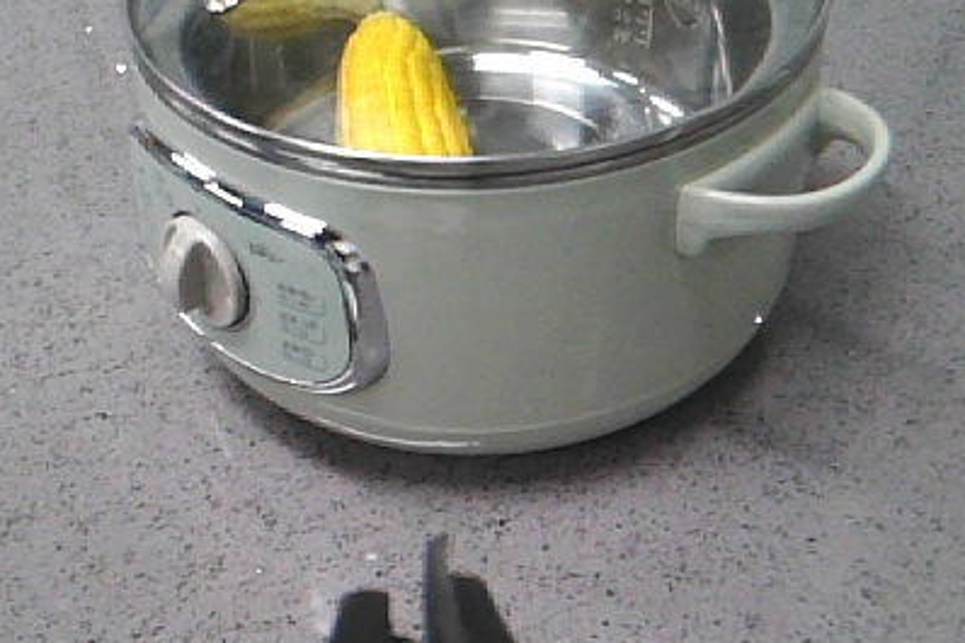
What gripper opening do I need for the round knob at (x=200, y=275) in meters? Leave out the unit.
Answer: 0.037
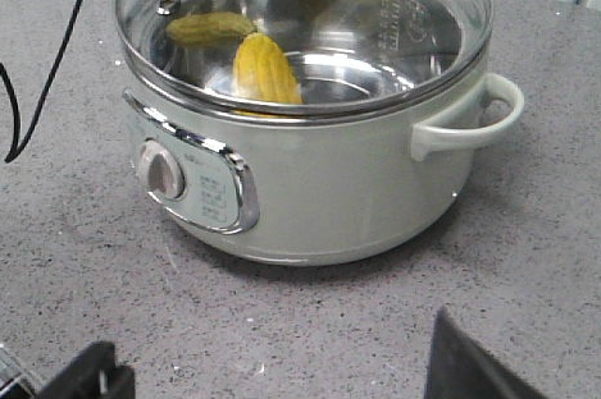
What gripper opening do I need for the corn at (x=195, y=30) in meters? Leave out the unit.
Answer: 0.024
